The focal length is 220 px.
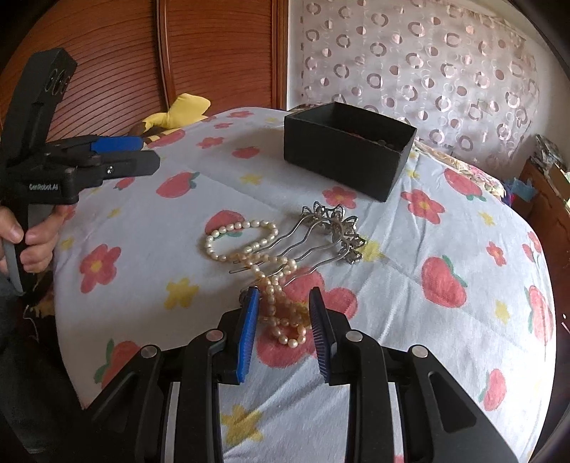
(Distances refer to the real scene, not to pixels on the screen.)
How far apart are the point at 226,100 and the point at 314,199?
1018 mm

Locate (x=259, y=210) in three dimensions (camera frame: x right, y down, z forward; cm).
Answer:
(-2.2, -2.6, 19.1)

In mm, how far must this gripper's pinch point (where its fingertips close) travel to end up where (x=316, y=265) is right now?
36

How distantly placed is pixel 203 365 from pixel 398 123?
0.32m

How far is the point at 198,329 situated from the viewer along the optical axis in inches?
4.68

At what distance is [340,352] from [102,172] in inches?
6.35

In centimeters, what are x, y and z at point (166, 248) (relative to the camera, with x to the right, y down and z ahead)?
(-9.6, 0.6, 16.1)

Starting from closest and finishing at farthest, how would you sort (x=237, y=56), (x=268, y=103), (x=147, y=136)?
(x=147, y=136) < (x=237, y=56) < (x=268, y=103)

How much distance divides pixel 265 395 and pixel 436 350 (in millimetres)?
110

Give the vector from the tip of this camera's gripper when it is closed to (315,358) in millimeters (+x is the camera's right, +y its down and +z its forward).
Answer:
(16, 29, -20)

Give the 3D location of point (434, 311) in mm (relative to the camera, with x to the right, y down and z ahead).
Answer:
(107, 51, 123)

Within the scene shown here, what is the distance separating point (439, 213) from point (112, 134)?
95.6 cm

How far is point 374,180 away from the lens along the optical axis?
192 millimetres

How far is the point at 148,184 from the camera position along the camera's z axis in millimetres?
228

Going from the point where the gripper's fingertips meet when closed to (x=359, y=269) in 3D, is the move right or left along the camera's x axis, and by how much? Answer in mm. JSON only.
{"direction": "right", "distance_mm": 52}

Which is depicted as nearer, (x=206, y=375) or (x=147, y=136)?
(x=206, y=375)

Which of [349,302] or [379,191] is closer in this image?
[349,302]

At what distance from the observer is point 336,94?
1730 millimetres

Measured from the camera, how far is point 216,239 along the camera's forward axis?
0.549ft

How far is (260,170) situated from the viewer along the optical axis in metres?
0.24

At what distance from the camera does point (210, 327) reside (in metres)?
0.12

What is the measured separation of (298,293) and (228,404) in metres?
0.08

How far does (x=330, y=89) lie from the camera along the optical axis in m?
1.73

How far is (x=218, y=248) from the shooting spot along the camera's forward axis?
162 mm

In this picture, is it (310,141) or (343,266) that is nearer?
(343,266)

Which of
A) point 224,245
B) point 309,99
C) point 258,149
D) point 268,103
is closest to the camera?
point 224,245

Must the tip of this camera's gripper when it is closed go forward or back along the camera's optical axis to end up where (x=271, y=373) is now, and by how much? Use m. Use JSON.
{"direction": "back", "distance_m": 0.026}
